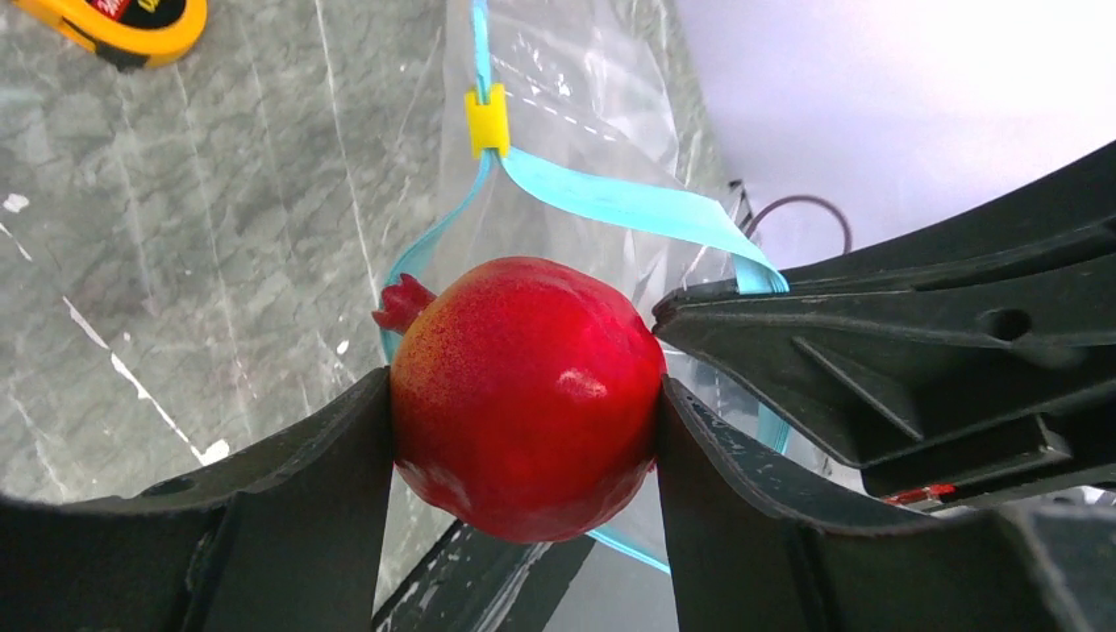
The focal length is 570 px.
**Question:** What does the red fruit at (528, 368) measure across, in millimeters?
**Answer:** 61 mm

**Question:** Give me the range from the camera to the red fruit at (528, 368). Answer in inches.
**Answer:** 4.7 in

